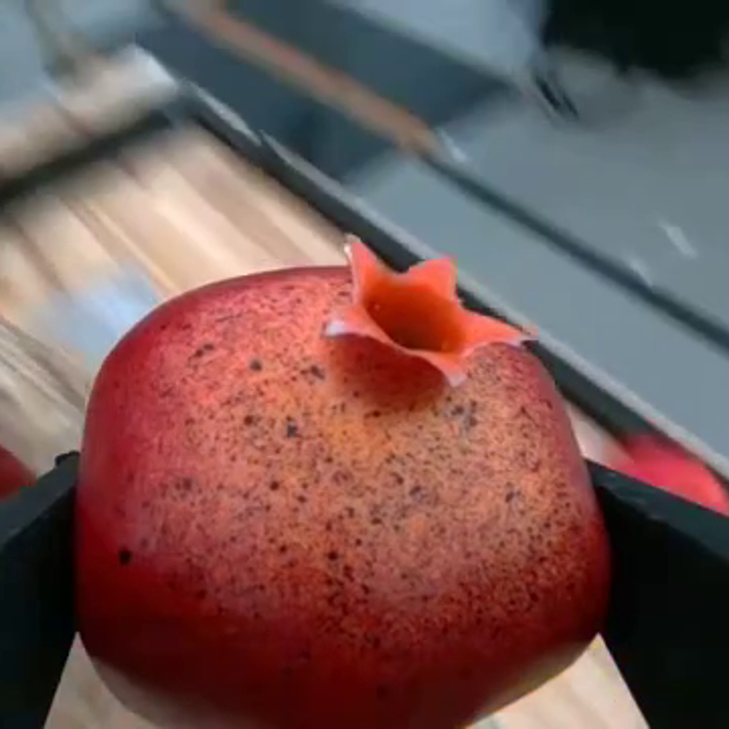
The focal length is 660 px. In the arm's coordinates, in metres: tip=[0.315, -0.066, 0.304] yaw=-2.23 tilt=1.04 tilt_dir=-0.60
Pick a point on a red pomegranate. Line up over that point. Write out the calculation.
Red pomegranate: pixel (345, 539)
Where the gripper would land: (337, 479)
Error right in the image ≈ 0.000 m
Error up in the image ≈ -0.023 m
Image right, in the arm's axes = (cos(yaw), sin(yaw)) = (cos(-2.23), sin(-2.23)) = (-0.612, -0.790)
Image up, in the arm's axes = (-sin(yaw), cos(yaw)) = (0.790, -0.612)
Move = error right × image right + error up × image up = 0.000 × (-0.612, -0.790) + (-0.023) × (0.790, -0.612) = (-0.018, 0.014) m
Target = tip + move = (0.315, -0.066) + (-0.018, 0.014) = (0.297, -0.052) m
Distance to move = √((-0.018)² + 0.014²) = 0.023 m
Lined up to begin with (within 0.02 m)? 0.023 ≥ 0.02, so no
